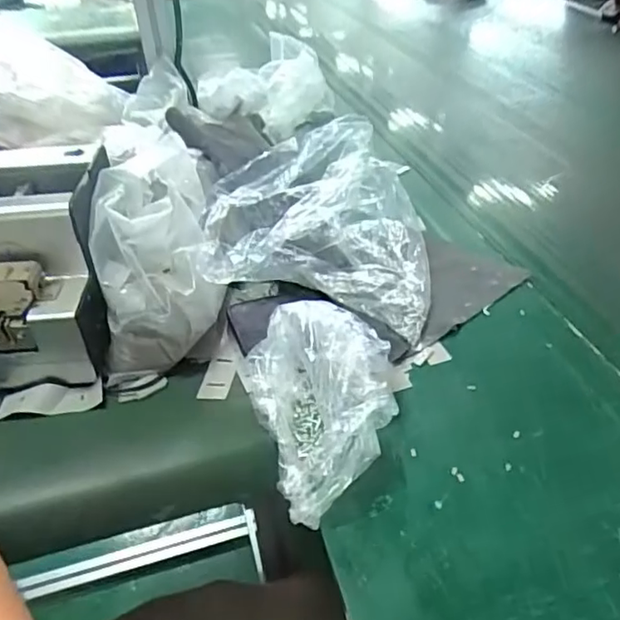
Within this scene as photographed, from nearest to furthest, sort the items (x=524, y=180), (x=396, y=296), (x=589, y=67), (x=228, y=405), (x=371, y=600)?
(x=371, y=600) < (x=228, y=405) < (x=396, y=296) < (x=589, y=67) < (x=524, y=180)

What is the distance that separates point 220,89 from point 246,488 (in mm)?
590

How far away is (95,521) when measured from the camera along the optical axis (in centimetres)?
43.1

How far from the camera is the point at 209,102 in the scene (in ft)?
2.832

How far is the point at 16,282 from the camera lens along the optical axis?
0.469m

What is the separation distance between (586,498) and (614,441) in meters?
0.061

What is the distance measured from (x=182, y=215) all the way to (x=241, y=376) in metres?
0.149

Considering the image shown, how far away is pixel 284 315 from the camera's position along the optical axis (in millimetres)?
484

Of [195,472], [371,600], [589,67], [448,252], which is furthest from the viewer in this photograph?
[589,67]

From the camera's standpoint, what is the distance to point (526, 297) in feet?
1.951

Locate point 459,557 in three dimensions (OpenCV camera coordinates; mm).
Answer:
(98, 163, 390)

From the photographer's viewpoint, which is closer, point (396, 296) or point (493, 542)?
point (493, 542)

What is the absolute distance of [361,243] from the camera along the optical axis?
0.631 m

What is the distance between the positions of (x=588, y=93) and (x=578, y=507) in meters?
1.379

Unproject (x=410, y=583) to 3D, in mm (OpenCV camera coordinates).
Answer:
(64, 173, 375)

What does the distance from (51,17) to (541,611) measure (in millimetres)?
1986

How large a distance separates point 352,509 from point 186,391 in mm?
171

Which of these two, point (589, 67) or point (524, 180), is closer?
point (589, 67)

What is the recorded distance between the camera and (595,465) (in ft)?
1.448

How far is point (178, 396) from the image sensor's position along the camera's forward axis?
1.615 ft

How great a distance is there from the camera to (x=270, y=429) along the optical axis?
456 mm

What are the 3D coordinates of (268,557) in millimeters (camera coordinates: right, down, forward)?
(-40, 238, 568)

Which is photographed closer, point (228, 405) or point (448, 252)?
point (228, 405)
